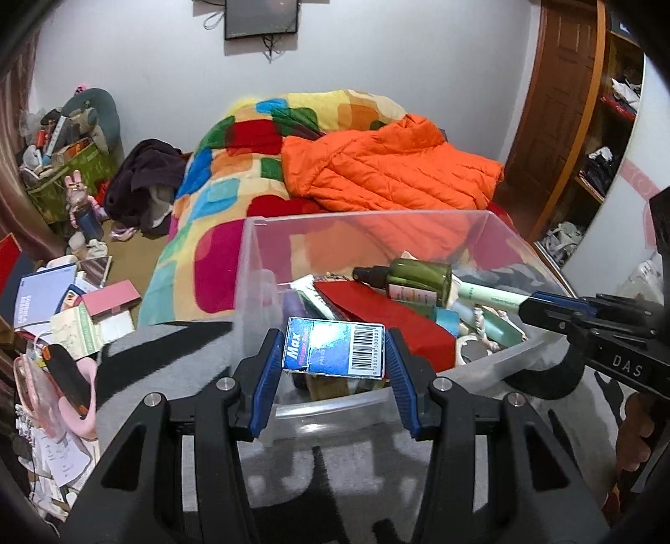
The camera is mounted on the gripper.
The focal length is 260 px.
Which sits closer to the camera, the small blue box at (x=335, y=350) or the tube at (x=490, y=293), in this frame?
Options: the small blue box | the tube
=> the small blue box
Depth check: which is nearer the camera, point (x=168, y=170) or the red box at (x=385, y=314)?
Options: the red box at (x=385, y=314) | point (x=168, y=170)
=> the red box at (x=385, y=314)
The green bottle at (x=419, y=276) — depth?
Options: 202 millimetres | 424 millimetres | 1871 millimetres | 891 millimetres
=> 202 millimetres
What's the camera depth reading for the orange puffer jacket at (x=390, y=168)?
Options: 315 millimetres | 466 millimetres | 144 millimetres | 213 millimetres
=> 466 millimetres
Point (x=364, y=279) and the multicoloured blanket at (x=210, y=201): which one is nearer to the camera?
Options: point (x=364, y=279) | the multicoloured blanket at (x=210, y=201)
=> point (x=364, y=279)
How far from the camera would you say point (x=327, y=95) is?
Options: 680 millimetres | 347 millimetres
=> 680 millimetres
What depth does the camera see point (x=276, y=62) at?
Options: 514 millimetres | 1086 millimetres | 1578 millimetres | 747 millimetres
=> 1086 millimetres
